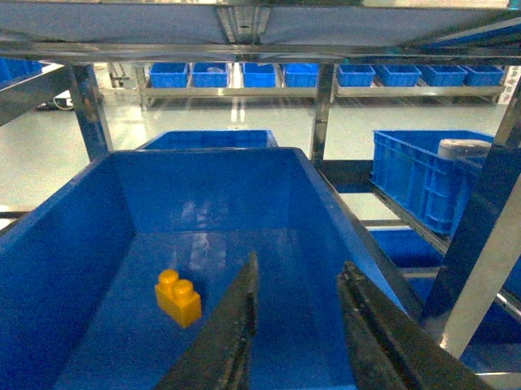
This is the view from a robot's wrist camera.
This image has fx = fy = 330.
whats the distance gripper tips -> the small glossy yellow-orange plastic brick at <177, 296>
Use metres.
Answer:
0.360
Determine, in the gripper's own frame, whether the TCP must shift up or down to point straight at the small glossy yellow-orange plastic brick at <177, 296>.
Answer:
down
